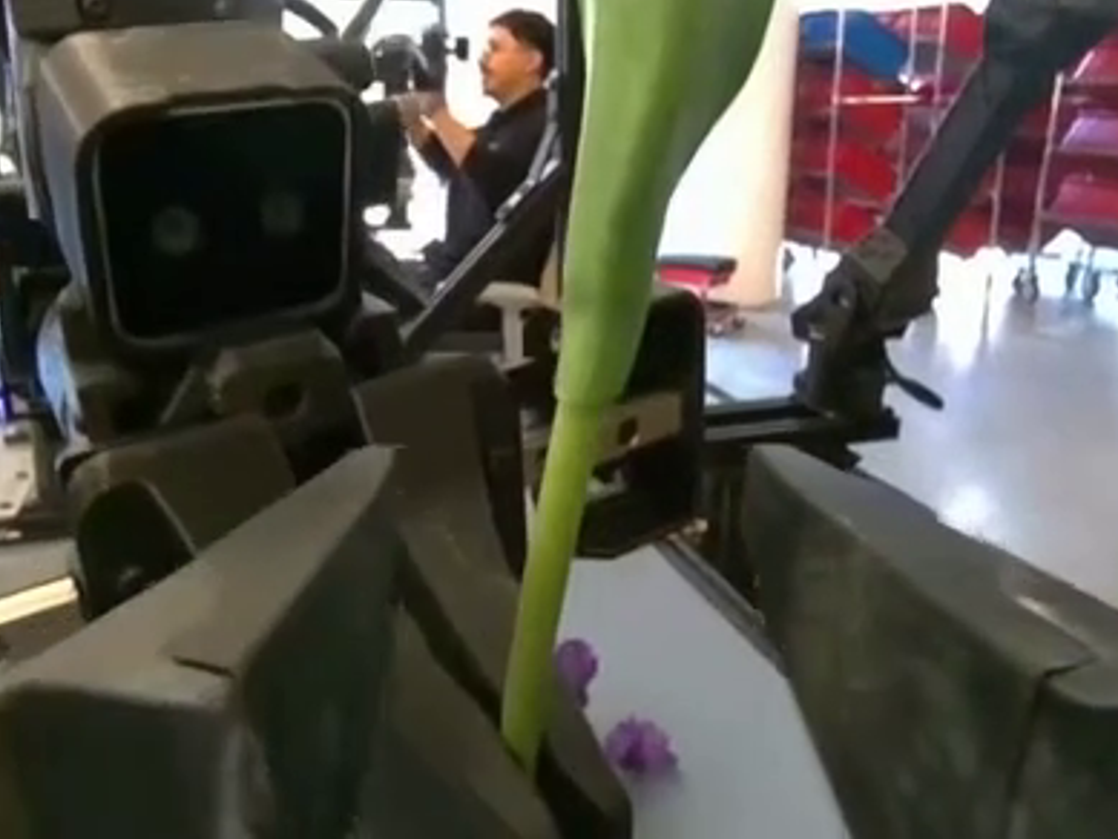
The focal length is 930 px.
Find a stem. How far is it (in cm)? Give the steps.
Location: (576, 418)
Opposite edges: (516, 757), (579, 407)
Size in the image = √((579 − 516)² + (757 − 407)²) = 356 px
Real size ≈ 4.2 cm
Distance = focal length × real size ÷ size in the image = 930 × 4.2 ÷ 356 = 11.0 cm
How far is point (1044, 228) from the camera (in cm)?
516.7
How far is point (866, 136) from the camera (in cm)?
455.3
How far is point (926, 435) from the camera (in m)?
3.38
